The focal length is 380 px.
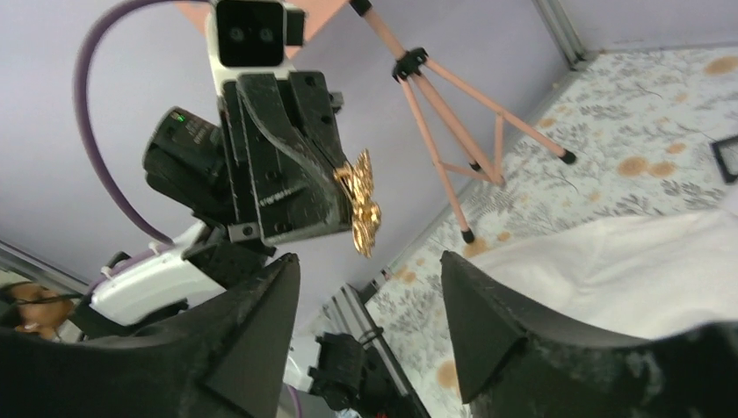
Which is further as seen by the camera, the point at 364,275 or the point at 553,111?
the point at 364,275

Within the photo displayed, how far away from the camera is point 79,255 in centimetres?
67.5

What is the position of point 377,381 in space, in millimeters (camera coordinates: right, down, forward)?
(12, 258, 562)

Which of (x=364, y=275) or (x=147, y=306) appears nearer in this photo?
(x=147, y=306)

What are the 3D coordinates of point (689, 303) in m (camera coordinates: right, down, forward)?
(0.336, 0.099, 0.391)

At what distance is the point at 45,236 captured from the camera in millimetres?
647

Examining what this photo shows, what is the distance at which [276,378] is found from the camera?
0.362 ft

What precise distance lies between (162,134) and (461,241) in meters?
0.542

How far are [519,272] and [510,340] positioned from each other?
1.531 ft

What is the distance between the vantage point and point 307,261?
82.2 cm

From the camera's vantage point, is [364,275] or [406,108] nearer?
[406,108]

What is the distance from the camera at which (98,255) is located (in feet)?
2.245

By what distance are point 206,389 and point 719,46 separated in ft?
2.672

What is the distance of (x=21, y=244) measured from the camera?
25.19 inches

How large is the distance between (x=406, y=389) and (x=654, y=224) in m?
0.406

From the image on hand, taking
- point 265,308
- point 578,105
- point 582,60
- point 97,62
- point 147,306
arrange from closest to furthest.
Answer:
point 265,308
point 147,306
point 97,62
point 578,105
point 582,60

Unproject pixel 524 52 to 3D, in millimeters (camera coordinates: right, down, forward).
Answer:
(336, -338, 816)

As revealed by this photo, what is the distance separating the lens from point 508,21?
2.557 feet

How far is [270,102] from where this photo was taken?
213 mm

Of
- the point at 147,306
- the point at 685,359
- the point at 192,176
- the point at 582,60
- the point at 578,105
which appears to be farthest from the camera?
the point at 582,60

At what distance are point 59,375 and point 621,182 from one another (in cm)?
64.7

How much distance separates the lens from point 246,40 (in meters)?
0.234

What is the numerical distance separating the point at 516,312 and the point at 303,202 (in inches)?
5.10
